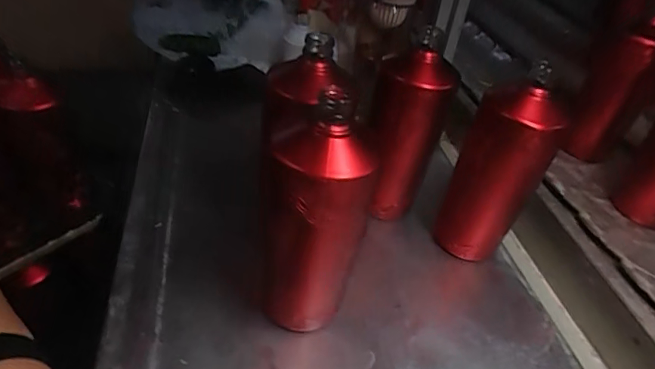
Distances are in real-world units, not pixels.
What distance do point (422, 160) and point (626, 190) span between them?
0.297m

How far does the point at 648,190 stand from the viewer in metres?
0.574

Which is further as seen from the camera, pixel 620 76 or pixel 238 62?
pixel 238 62

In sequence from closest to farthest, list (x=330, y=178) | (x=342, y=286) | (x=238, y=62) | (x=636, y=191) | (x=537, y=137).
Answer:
(x=330, y=178) → (x=342, y=286) → (x=537, y=137) → (x=636, y=191) → (x=238, y=62)

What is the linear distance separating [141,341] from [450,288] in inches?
11.86

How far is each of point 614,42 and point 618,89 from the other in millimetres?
74

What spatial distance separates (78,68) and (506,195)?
41.49 inches

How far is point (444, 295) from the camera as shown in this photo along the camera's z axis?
18.62 inches

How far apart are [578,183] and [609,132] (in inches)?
4.19

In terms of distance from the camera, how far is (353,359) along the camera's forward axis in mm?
396

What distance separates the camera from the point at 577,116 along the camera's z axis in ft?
2.206

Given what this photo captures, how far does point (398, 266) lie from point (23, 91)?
1.579 feet

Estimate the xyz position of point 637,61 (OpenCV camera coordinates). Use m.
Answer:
(0.417, -0.165, 0.613)

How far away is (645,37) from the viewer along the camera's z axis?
23.59 inches

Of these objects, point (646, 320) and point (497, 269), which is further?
point (497, 269)

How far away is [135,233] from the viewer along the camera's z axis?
47.3cm

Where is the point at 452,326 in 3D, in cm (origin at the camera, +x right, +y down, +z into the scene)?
(12.1, 13.8, 44.3)

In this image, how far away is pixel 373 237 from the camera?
20.82 inches

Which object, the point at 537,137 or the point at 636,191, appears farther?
the point at 636,191

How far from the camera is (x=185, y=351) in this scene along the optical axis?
37.9cm

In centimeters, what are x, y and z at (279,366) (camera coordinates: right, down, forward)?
(-4.0, 15.1, 37.9)

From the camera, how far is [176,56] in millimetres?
794

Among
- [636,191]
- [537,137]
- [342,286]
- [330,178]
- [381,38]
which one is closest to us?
[330,178]
